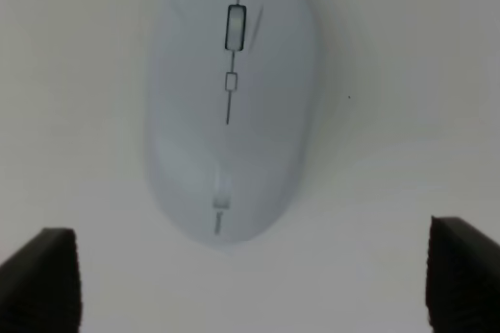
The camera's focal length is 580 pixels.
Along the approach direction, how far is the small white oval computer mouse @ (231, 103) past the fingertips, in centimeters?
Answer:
10.8 centimeters
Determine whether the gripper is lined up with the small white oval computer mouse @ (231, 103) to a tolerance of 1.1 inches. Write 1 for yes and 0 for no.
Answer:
1
